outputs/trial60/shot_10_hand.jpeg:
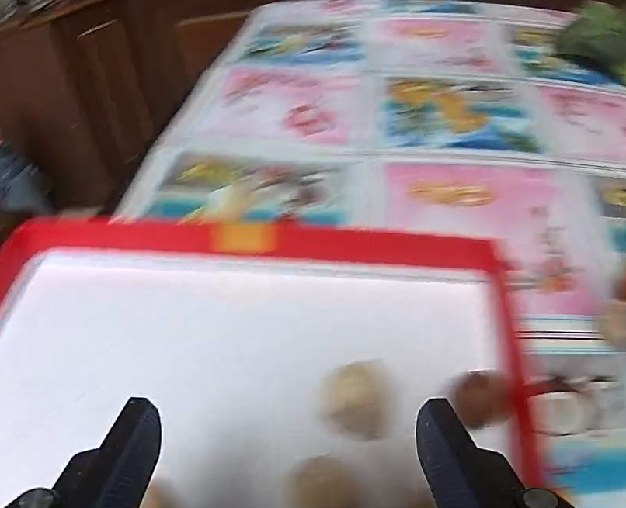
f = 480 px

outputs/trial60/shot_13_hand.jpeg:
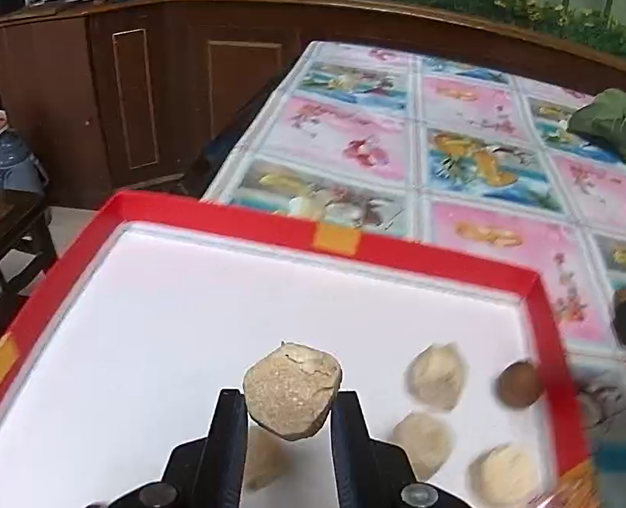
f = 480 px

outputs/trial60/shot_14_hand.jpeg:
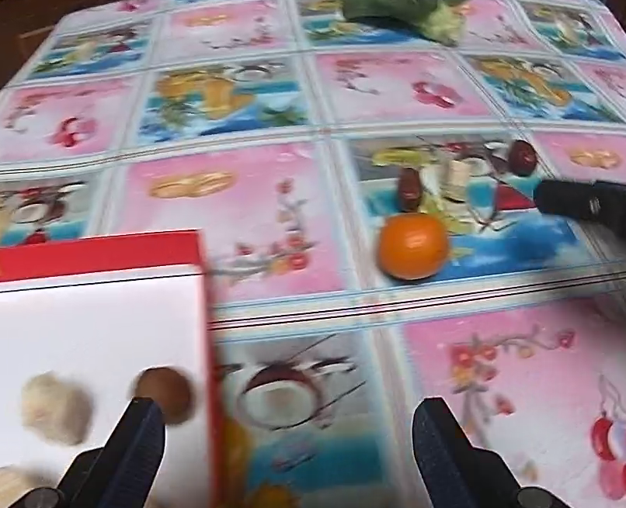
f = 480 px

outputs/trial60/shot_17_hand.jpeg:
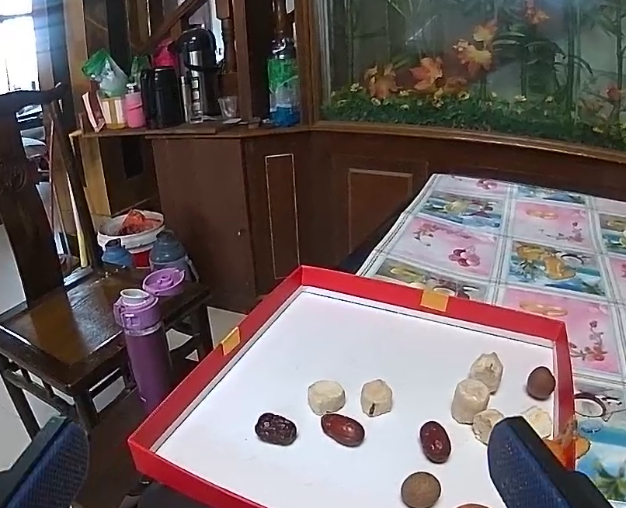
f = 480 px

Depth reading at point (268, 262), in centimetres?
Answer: I'd estimate 180.1 cm.
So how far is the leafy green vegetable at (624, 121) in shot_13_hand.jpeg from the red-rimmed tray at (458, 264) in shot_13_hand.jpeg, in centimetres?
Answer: Around 38.9 cm, point to point.
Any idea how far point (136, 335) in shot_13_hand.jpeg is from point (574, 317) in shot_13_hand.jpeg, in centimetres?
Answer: Straight line: 26.3 cm.
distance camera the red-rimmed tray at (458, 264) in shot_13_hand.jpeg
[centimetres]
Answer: The depth is 26.7 cm.
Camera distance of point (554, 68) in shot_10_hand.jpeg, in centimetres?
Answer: 42.8 cm, roughly.
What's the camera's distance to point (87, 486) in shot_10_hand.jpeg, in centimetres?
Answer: Point (87, 486) in shot_10_hand.jpeg sits about 7.3 cm away.
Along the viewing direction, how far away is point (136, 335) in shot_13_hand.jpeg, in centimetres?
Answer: It's about 22.0 cm away.
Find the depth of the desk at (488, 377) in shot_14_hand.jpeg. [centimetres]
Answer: The depth is 19.2 cm.
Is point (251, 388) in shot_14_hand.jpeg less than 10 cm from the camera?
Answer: no
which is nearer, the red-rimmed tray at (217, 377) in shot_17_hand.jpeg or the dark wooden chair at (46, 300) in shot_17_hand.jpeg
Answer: The red-rimmed tray is the nearer one.
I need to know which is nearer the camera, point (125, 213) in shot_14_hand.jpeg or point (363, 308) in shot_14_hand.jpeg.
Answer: Point (363, 308) in shot_14_hand.jpeg is the nearer one.
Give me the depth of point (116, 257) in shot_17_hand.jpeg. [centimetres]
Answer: Estimated at 166.5 cm.
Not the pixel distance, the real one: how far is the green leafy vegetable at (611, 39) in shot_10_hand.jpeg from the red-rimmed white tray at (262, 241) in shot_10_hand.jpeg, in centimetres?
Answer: I'd say 42.9 cm.
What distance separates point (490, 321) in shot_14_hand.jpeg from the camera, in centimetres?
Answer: 21.3 cm, roughly.
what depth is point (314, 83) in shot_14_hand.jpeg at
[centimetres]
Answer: Around 37.1 cm.
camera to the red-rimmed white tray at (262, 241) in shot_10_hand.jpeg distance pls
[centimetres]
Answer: That's 23.1 cm.
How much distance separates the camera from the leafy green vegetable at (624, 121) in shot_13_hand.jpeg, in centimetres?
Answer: Close to 46.7 cm.
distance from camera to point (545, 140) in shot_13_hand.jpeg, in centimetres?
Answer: Close to 49.8 cm.
